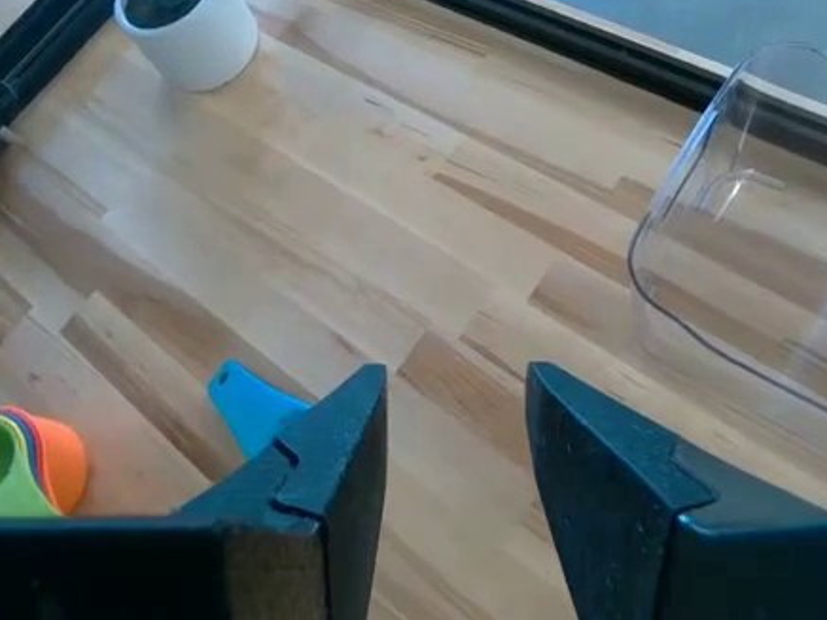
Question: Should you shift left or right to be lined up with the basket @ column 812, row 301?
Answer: right

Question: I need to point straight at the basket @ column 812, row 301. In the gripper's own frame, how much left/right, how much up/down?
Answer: right 236 mm; down 84 mm

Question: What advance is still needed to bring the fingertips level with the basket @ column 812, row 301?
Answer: 247 mm

